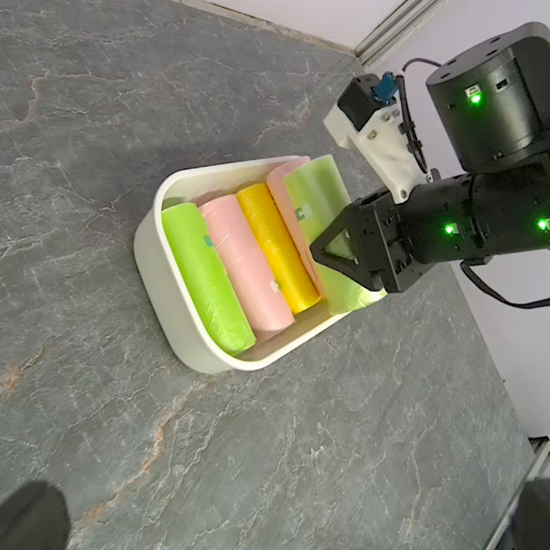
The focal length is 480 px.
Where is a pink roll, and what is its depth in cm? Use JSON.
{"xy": [268, 313], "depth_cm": 41.8}
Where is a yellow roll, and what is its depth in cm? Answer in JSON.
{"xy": [254, 197], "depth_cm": 44.8}
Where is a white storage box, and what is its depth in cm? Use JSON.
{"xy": [202, 182], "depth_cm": 41.1}
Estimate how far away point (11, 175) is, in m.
0.366
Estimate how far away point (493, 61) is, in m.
0.239
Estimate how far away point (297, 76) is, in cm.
71.4
